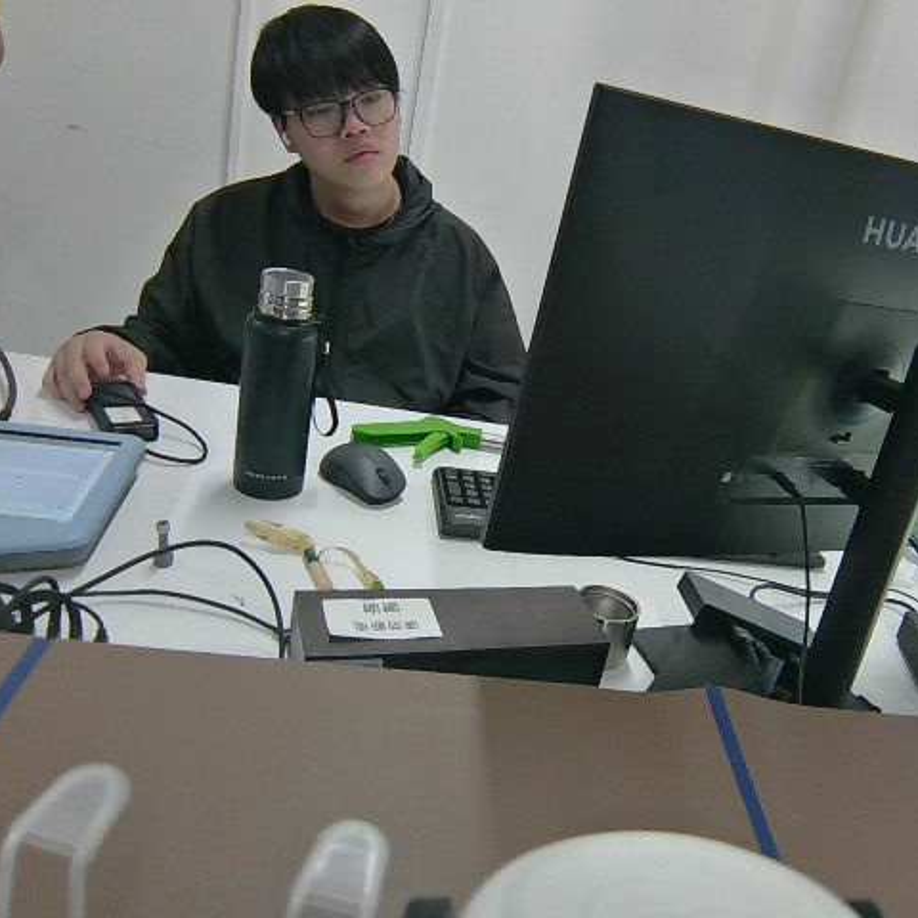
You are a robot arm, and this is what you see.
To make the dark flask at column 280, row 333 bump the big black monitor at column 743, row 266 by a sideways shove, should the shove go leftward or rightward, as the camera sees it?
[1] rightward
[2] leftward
[1] rightward
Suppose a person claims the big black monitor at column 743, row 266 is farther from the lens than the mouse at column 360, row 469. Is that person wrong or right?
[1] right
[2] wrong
[2] wrong
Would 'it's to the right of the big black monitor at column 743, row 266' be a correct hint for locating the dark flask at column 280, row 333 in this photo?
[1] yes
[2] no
[2] no
